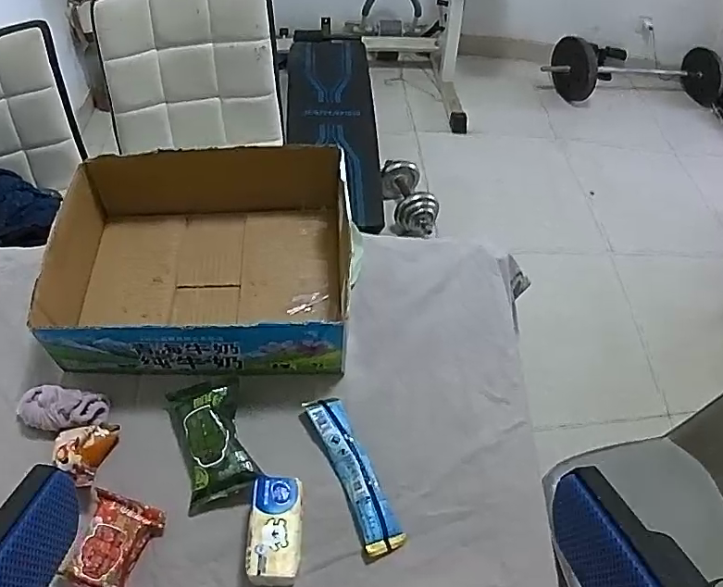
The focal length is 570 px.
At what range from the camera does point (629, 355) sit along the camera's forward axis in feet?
4.811

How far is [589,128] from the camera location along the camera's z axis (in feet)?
6.881

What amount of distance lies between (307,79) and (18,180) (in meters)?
1.063

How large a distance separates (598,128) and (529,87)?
1.129 feet

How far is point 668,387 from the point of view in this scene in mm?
1412

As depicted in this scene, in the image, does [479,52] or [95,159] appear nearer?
[95,159]

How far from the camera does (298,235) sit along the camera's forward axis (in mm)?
707

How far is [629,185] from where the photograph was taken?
1.899m

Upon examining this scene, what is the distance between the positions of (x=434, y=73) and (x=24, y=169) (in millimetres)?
1674

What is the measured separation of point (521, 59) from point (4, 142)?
2134mm

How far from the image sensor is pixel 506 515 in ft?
1.708

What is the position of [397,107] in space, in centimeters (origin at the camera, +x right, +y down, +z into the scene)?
(14.2, -69.9, 207.2)

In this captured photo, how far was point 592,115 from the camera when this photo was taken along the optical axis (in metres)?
2.151

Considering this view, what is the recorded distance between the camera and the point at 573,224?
5.751ft

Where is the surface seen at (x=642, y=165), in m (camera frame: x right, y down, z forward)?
(1.098, -0.497, 1.985)

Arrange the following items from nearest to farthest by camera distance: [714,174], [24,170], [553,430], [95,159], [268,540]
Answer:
1. [268,540]
2. [95,159]
3. [24,170]
4. [553,430]
5. [714,174]

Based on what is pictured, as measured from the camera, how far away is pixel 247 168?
26.27 inches

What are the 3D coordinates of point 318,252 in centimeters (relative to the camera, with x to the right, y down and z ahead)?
(-5.2, -5.0, 69.3)

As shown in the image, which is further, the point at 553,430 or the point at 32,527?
the point at 553,430

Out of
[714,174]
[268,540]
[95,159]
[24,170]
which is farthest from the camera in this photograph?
[714,174]

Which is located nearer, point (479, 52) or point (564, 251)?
point (564, 251)

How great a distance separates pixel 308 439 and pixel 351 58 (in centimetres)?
167.3

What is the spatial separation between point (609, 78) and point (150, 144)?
6.923 ft
